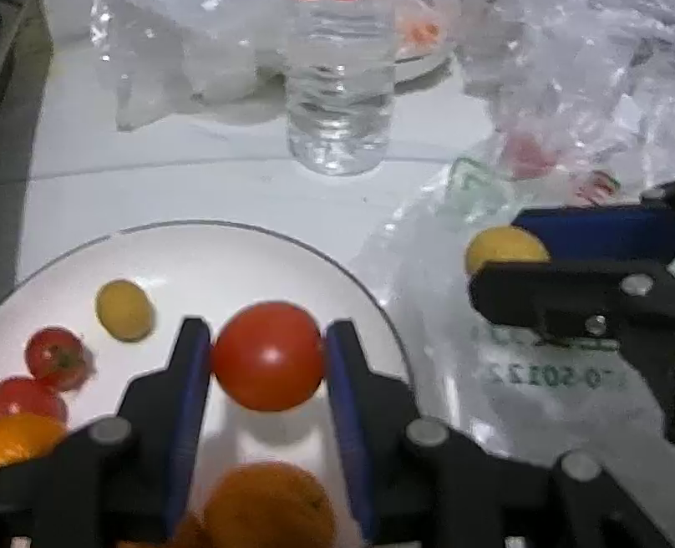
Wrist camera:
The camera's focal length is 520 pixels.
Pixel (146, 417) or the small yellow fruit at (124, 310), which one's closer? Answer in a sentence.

Looking at the small yellow fruit at (124, 310) and pixel (146, 417), what sits nearer the lens is pixel (146, 417).

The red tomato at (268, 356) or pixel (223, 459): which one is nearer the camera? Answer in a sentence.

Weighing the red tomato at (268, 356) against pixel (223, 459) for camera distance, the nearer is the red tomato at (268, 356).

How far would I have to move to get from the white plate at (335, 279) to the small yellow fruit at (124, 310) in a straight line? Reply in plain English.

Straight-line distance, the white plate at (335, 279) to the small yellow fruit at (124, 310): 89 millimeters.

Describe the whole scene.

A black gripper is over a round plate on a white table, with a round fruit between its jaws and other small fruits and oranges nearby. A second dark gripper reaches in from the right with a small fruit. Clear plastic bags and a clear bottle are on the table behind.

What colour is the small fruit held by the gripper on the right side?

The small fruit in the gripper on the right is yellow.

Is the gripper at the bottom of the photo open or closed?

Closed around a tomato

